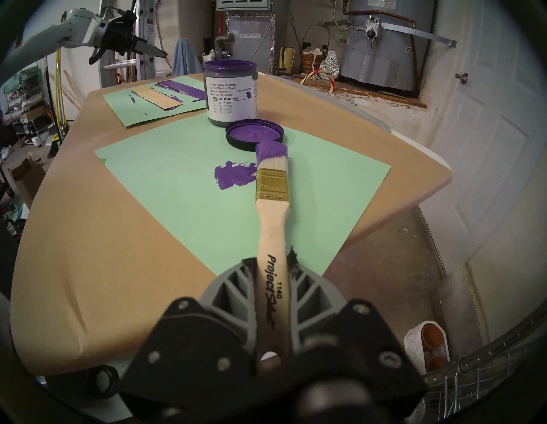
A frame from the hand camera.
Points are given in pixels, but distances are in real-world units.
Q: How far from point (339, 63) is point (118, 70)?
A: 1.87 metres
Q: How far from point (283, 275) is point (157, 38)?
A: 1.90 metres
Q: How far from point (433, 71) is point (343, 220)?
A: 1.78 metres
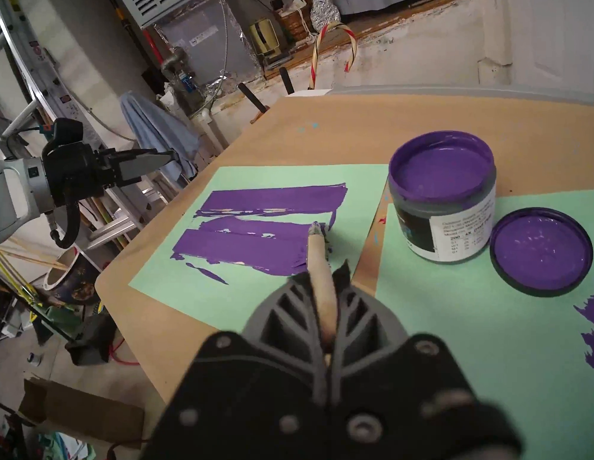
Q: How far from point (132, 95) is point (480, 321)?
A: 1.26 metres
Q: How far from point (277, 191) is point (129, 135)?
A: 1.36 metres
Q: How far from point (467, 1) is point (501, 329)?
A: 1.62 metres
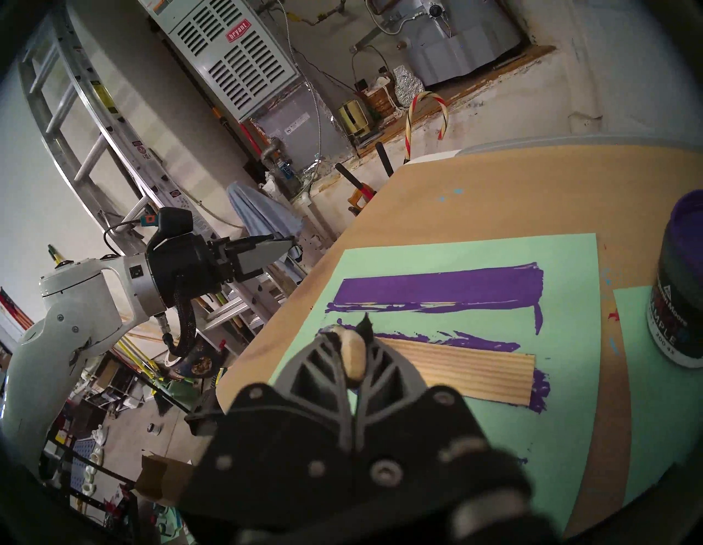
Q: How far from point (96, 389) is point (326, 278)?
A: 2.93 metres
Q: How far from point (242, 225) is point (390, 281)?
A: 1.31 metres
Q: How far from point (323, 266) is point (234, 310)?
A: 0.98 metres
